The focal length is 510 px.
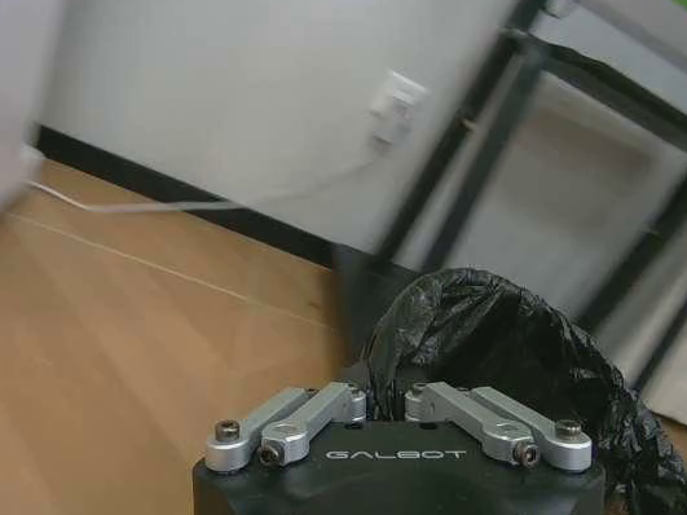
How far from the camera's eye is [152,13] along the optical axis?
88.4cm

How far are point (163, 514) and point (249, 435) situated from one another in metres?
0.445

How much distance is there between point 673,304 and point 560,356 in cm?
98.6

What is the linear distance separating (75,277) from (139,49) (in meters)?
0.431

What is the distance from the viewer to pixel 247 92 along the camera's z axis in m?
0.958

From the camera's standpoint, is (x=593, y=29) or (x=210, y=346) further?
(x=593, y=29)

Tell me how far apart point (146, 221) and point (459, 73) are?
25.71 inches

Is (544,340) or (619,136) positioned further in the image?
(619,136)

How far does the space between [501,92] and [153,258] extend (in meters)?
0.660

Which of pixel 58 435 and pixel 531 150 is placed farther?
pixel 531 150

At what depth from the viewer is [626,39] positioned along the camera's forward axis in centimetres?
95.5

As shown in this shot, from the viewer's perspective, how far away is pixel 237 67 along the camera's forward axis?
93.6 cm

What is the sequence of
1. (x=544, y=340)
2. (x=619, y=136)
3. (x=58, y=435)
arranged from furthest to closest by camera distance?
(x=619, y=136) > (x=58, y=435) > (x=544, y=340)

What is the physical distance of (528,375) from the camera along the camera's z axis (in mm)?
286

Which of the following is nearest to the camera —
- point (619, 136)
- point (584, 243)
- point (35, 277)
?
point (35, 277)

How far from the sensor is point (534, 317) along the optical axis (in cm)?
28.0

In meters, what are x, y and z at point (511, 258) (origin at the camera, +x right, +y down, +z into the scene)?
(0.387, 0.002, 1.167)

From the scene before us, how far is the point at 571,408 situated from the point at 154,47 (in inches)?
35.62

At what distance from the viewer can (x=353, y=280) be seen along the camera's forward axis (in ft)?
3.103

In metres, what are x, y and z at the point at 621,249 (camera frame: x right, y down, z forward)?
(0.651, -0.019, 1.177)

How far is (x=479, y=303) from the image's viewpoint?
274mm

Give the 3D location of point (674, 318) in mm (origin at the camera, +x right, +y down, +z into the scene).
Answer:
(618, 115, 934)

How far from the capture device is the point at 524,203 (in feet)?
3.624
